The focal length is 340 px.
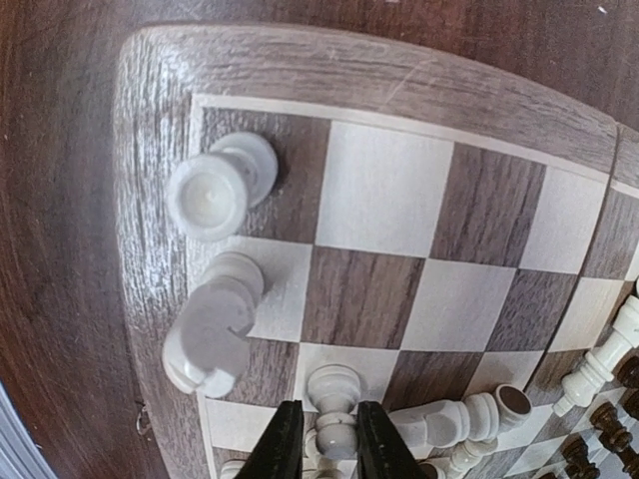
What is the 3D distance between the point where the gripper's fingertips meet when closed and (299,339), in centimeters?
2.7

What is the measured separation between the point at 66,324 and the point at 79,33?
4.80 inches

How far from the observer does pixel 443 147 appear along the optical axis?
0.08 m

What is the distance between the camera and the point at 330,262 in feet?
0.28

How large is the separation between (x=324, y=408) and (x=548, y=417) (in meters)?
0.11

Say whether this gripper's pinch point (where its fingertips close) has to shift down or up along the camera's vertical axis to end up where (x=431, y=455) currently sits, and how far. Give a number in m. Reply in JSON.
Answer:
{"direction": "down", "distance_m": 0.038}

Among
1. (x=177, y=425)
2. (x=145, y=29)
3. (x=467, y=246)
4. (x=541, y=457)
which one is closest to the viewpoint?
(x=145, y=29)

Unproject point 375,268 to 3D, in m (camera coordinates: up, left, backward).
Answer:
(-0.008, -0.013, -0.086)

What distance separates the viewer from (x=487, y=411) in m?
0.09

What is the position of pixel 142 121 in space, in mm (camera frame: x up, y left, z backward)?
(28, 45, -71)

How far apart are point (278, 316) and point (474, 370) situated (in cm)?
6.9

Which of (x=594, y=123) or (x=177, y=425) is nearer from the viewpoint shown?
(x=594, y=123)

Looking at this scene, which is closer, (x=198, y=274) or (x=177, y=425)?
(x=198, y=274)

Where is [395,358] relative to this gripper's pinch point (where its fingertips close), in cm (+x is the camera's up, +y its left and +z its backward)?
(1.7, -2.0, -0.5)

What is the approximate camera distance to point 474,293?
0.09 meters

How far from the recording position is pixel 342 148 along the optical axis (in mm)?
76

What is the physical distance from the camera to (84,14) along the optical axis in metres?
0.08

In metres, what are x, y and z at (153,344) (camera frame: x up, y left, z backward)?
(-0.034, 0.054, -0.094)

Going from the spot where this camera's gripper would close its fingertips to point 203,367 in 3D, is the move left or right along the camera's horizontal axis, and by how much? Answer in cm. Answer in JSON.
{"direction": "left", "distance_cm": 2.2}

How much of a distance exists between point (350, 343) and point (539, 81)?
10.8cm

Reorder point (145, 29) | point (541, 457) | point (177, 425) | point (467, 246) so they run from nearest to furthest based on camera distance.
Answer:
point (145, 29) < point (467, 246) < point (177, 425) < point (541, 457)

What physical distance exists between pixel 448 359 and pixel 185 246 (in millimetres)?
86

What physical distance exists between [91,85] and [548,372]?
0.20 metres

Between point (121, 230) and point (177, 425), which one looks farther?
point (177, 425)

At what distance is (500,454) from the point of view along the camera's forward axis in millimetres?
124

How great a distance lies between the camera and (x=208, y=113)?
7.2 centimetres

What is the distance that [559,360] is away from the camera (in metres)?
0.10
